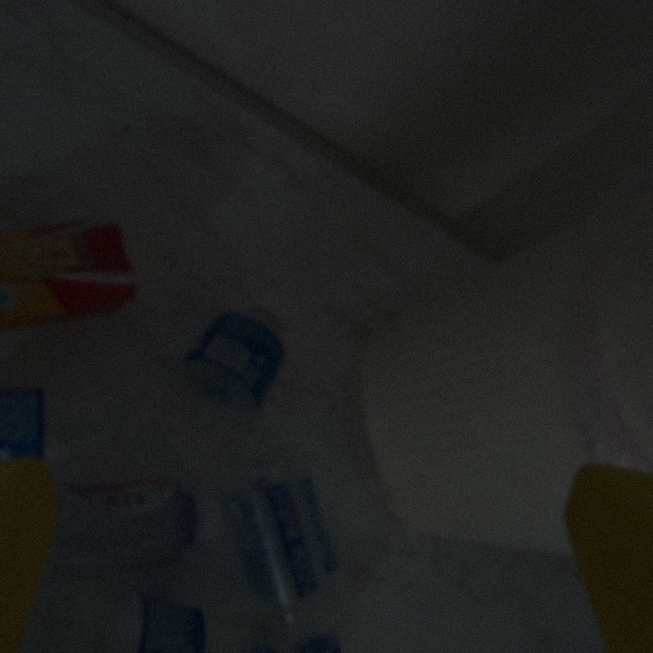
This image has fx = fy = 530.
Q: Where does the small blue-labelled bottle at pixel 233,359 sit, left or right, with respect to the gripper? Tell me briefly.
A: Hmm, left.
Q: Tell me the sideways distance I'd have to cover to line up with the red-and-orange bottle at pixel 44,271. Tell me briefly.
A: Best guess: 16.2cm left.
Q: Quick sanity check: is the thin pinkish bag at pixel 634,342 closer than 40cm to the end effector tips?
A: Yep
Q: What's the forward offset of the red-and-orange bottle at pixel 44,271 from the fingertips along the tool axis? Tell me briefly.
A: 22.2cm or so.
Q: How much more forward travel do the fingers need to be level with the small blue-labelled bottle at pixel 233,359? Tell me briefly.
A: Something like 23.8cm.
